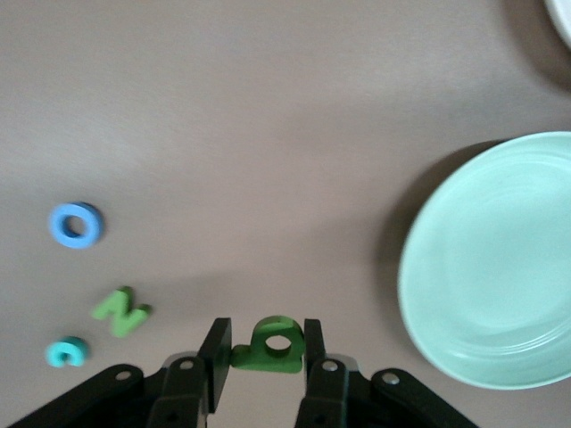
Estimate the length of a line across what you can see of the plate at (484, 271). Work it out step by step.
Actual size ≈ 17.9 cm
Edge pixels: (484, 152), (484, 386)
Size in the image = 386 − 152 = 234 px
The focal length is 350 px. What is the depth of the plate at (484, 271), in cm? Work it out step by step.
Distance = focal length × actual size / size in the image = 350 × 17.9 / 234 = 26.8 cm
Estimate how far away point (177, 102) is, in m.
0.237
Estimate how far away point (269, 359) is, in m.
0.155
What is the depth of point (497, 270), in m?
0.272
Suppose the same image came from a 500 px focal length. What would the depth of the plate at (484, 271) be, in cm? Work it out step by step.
Distance = focal length × actual size / size in the image = 500 × 17.9 / 234 = 38.2 cm
